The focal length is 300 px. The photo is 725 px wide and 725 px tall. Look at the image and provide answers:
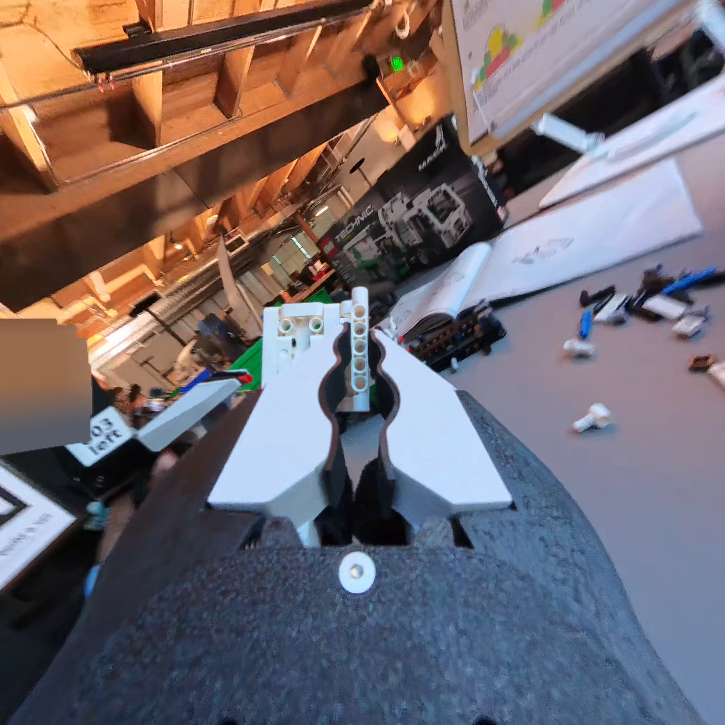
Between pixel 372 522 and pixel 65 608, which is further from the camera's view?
pixel 65 608

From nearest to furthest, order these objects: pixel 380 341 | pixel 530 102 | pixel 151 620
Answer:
pixel 151 620, pixel 380 341, pixel 530 102

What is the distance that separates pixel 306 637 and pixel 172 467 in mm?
49

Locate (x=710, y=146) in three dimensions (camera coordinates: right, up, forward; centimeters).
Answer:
(32.3, 20.1, 28.3)

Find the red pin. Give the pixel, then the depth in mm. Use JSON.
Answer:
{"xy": [245, 378], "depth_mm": 174}

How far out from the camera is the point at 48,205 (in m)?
3.15

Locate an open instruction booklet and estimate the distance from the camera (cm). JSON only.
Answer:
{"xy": [549, 255], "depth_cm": 31.6}

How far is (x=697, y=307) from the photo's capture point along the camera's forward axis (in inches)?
6.61

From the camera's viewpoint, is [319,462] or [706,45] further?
[706,45]

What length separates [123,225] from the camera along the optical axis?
355.8cm

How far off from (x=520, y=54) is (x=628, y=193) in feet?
0.70

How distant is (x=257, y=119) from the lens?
457.2 centimetres

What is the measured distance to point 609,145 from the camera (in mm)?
444

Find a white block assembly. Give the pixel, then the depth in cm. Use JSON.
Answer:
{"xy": [294, 337], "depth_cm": 15.6}

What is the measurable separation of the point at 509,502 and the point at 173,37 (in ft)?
13.63

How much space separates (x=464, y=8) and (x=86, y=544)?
1.18 meters

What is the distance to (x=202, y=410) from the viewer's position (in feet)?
0.55

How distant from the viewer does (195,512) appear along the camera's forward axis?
0.06m

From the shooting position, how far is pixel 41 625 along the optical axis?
23.4 cm

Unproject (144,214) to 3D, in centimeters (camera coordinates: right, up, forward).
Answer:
(-263.9, 179.7, 368.7)
